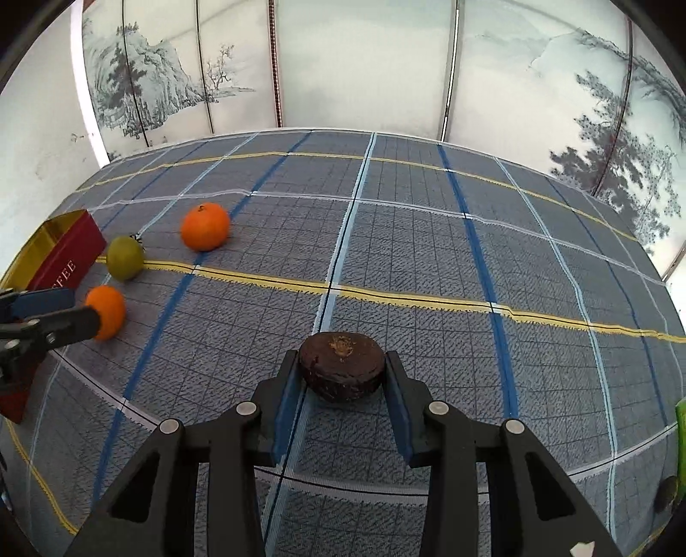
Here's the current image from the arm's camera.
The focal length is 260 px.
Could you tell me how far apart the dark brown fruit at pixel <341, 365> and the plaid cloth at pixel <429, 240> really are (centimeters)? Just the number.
13.2
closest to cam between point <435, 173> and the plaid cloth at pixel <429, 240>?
plaid cloth at pixel <429, 240>
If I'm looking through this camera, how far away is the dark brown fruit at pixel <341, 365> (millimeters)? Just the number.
102
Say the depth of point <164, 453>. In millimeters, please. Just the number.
51
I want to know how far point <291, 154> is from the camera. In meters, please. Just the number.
0.309
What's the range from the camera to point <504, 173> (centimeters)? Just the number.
30.2
